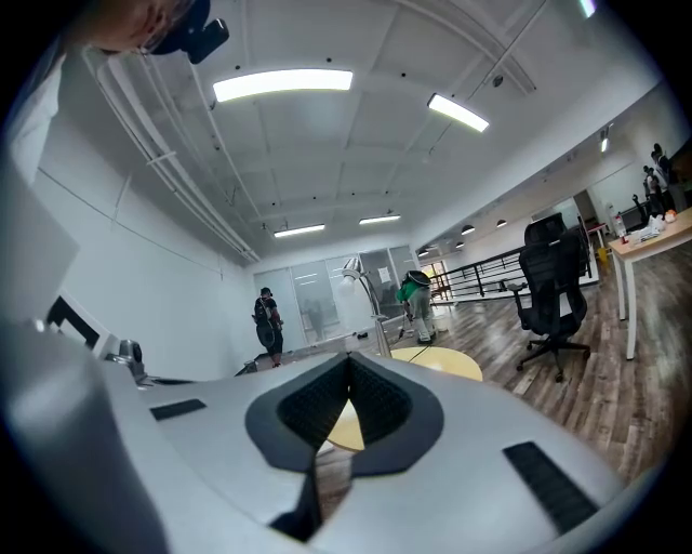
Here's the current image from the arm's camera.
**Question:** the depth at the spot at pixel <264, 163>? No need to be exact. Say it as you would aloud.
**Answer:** two hundred fifty-nine centimetres

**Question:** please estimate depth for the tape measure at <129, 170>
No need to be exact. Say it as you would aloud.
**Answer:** not visible

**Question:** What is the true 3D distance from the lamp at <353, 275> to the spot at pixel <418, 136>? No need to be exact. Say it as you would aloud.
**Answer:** three hundred eighty-seven centimetres

